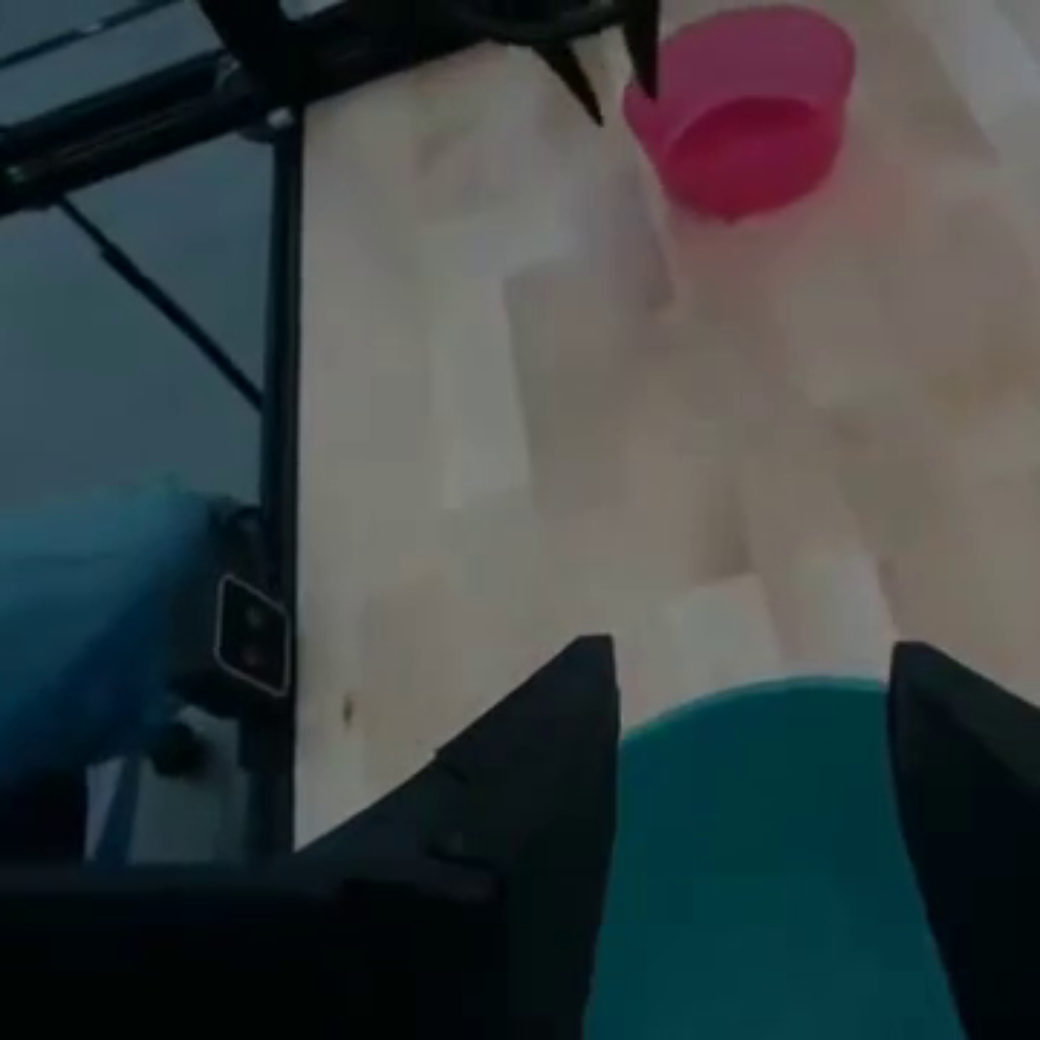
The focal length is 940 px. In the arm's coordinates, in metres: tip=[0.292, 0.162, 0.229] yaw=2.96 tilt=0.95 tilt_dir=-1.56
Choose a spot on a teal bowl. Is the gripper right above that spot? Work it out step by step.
Teal bowl: pixel (752, 847)
Where the gripper would land: (881, 964)
Error right in the picture ≈ -0.020 m
Error up in the picture ≈ 0.012 m
Picture right, in the arm's axes = (cos(yaw), sin(yaw)) = (cos(2.96), sin(2.96)) = (-0.984, 0.181)
Picture up, in the arm's axes = (-sin(yaw), cos(yaw)) = (-0.181, -0.984)
Move = error right × picture right + error up × picture up = -0.020 × (-0.984, 0.181) + 0.012 × (-0.181, -0.984) = (0.018, -0.015) m
Target = tip + move = (0.292, 0.162) + (0.018, -0.015) = (0.310, 0.147) m
Length of the move = √(0.018² + (-0.015)²) = 0.023 m
Lined up (within 0.02 m)? 0.023 ≥ 0.02, so no
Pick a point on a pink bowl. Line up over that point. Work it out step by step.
Pink bowl: pixel (741, 128)
Where the gripper would land: (881, 964)
Error right in the picture ≈ -0.020 m
Error up in the picture ≈ 0.395 m
Picture right, in the arm's axes = (cos(yaw), sin(yaw)) = (cos(2.96), sin(2.96)) = (-0.984, 0.181)
Picture up, in the arm's axes = (-sin(yaw), cos(yaw)) = (-0.181, -0.984)
Move = error right × picture right + error up × picture up = -0.020 × (-0.984, 0.181) + 0.395 × (-0.181, -0.984) = (-0.052, -0.392) m
Target = tip + move = (0.292, 0.162) + (-0.052, -0.392) = (0.240, -0.230) m
Length of the move = √((-0.052)² + (-0.392)²) = 0.395 m
Lined up already (within 0.02 m)? 0.395 ≥ 0.02, so no
